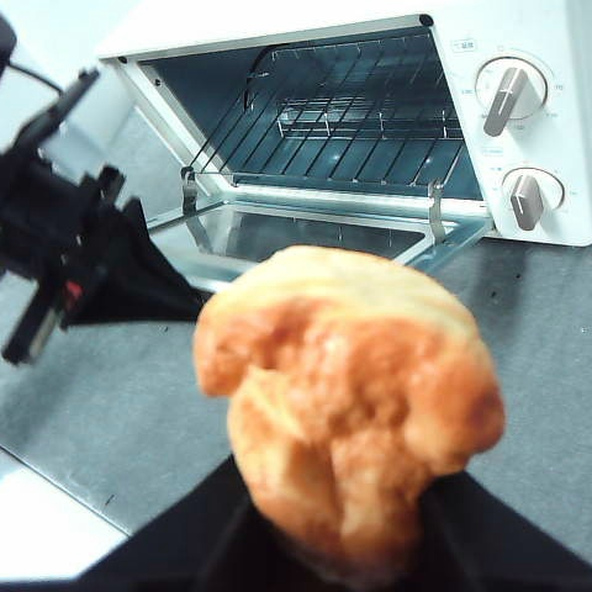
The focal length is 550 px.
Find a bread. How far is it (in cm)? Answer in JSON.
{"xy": [344, 395], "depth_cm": 7.7}
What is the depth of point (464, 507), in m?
0.081
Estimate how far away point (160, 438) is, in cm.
45.0
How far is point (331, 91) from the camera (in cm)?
56.5
